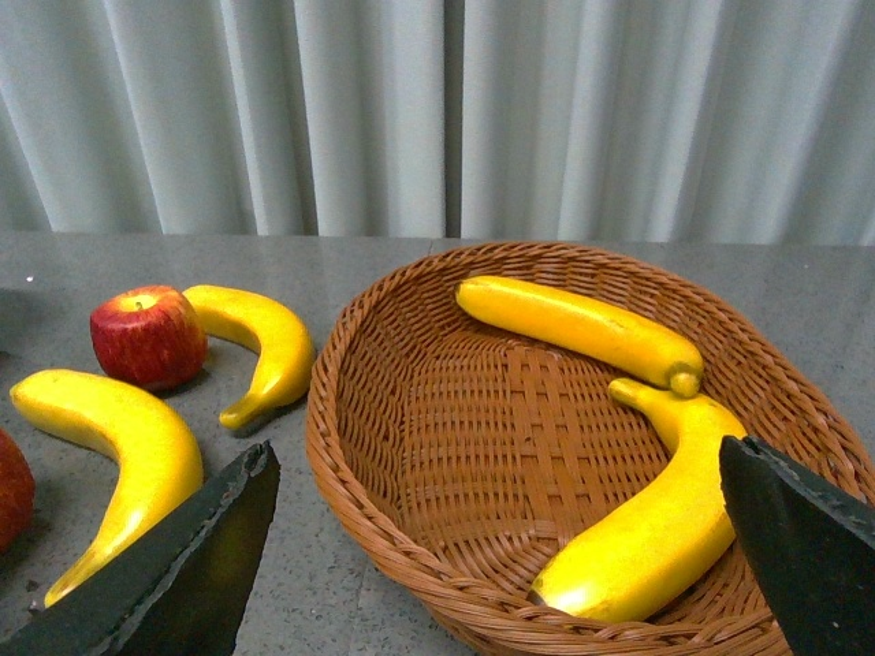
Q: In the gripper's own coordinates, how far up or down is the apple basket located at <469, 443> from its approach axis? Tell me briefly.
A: The gripper should go 149 mm down.
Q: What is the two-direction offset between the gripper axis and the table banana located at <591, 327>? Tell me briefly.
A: The gripper should go 98 mm right and 116 mm down.
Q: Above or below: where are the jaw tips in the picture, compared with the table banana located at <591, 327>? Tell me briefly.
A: The jaw tips appear below the table banana located at <591, 327> in the picture.
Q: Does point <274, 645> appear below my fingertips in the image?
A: Yes.
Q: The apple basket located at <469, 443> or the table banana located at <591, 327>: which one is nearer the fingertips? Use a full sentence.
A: Of the table banana located at <591, 327> and the apple basket located at <469, 443>, the fingertips are closer to the apple basket.
